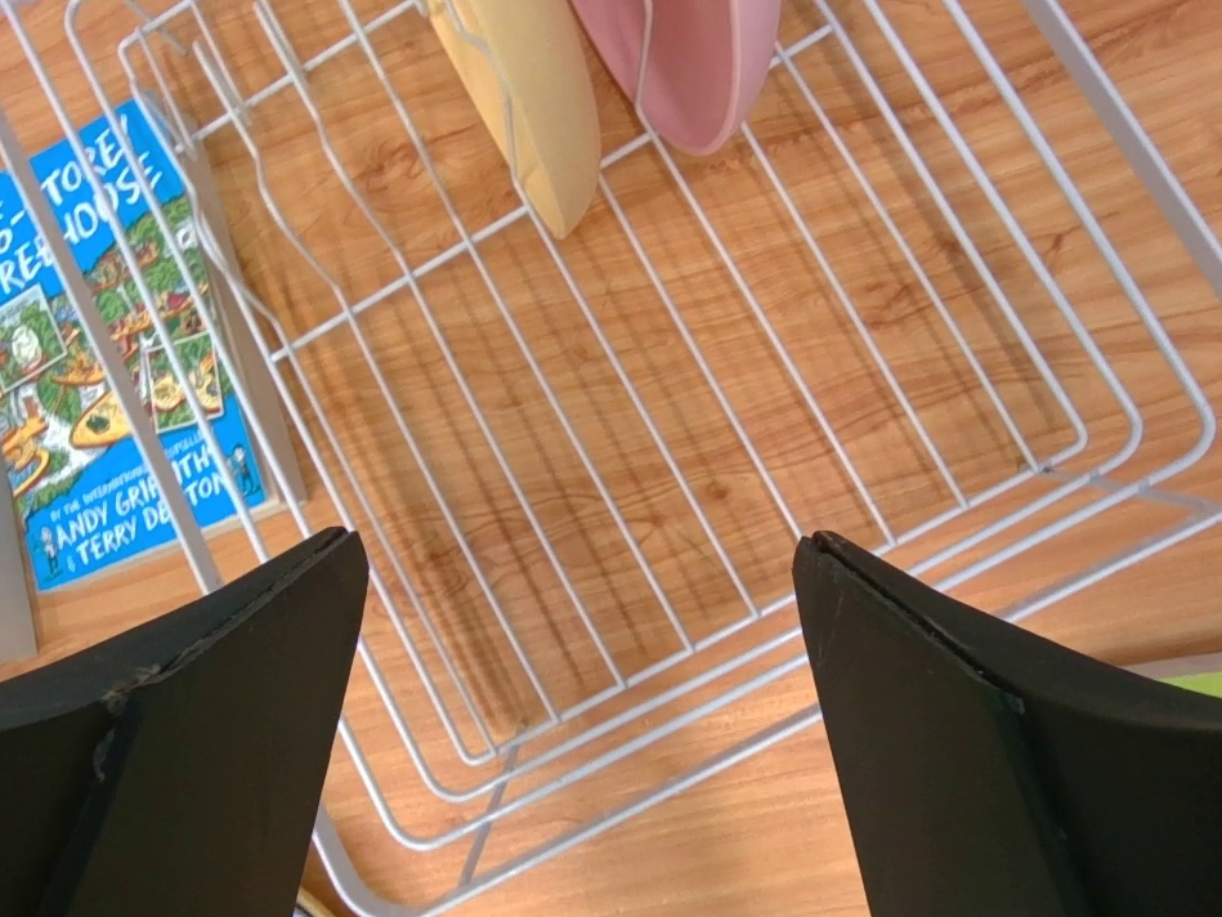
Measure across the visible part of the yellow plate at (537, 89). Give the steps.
True span ≈ 3.3 cm
Edges: (483, 121), (588, 66)
Span in the image = √((588 − 483)² + (121 − 66)²) = 119 px
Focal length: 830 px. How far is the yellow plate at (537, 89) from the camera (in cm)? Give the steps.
Distance from the camera = focal length × true span ÷ span in the image = 830 × 3.3 ÷ 119 = 23.0 cm
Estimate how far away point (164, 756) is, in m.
0.081
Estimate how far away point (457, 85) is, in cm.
38.0
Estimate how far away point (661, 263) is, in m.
0.360
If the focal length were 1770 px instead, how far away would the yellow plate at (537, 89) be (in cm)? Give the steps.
Distance from the camera = focal length × true span ÷ span in the image = 1770 × 3.3 ÷ 119 = 49.1 cm
